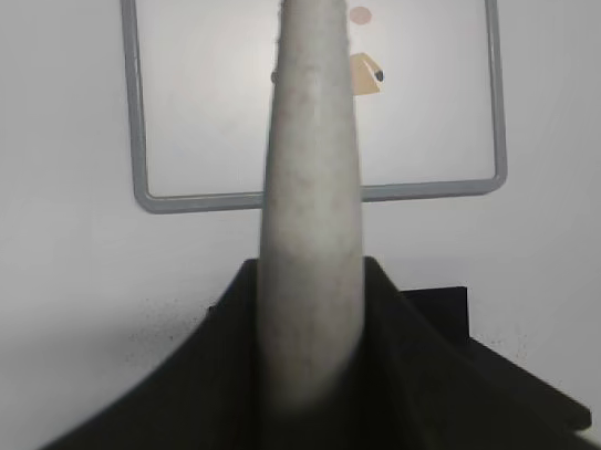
Input: The point at <145, 425> and the point at <553, 178>: how much farther off is the second one in inches? No need to be exact. Return JSON.
Output: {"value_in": 11}
Input: Estimate how far from the lens the point at <299, 247> is. Give it in inches. No need to be exact. Return JSON.
Output: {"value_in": 3}
Input: What distance is the point at <42, 48> from the camera at in inches? No need to be exact. Return JSON.
Output: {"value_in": 12}
Input: Which has the lower depth value, the point at <127, 292> or the point at <258, 322>? Return JSON.
Output: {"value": "point at <258, 322>"}
Input: How far away does the point at <309, 160> sit from the point where this was shot in inches? No need to be exact. Return JSON.
Output: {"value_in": 4}
